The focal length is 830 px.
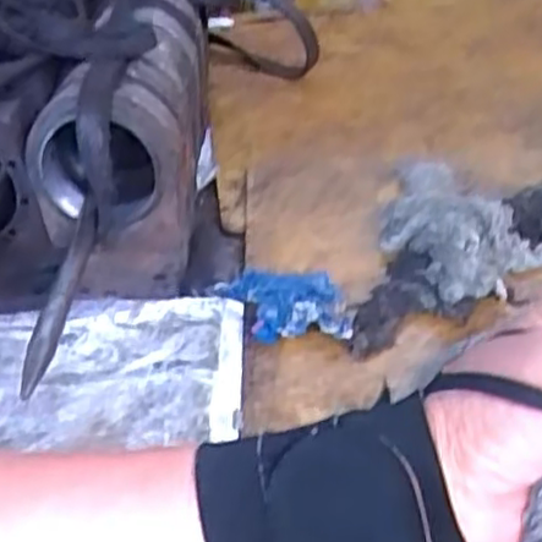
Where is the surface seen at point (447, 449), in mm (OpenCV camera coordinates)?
(55, 56, 257)

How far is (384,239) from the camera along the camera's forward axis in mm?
1292

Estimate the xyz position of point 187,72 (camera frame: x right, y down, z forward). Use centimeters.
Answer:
(-14.3, -34.2, 145.4)

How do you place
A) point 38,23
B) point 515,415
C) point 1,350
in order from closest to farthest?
point 515,415 < point 1,350 < point 38,23

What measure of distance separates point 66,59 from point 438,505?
131.2cm

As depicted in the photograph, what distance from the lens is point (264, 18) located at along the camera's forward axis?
6.783ft

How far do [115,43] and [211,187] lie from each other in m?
0.323

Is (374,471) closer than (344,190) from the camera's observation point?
Yes

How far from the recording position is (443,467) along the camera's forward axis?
25.7 centimetres

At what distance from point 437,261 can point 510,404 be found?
0.937m

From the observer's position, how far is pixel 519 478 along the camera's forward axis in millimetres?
254

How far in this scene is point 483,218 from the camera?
48.42 inches

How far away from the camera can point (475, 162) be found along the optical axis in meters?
1.490

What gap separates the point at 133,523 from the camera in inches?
10.84

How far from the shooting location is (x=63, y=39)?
4.730ft

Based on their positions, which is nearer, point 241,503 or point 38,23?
point 241,503

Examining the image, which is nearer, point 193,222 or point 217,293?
point 217,293

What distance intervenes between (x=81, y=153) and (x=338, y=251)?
0.428m

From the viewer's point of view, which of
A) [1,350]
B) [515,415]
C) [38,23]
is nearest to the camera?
[515,415]

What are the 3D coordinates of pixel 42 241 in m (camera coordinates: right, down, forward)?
(-0.351, -0.045, 1.287)

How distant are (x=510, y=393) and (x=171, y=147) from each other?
2.979 feet

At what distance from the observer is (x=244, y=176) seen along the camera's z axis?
1528 millimetres

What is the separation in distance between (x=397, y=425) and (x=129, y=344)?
37.19 inches
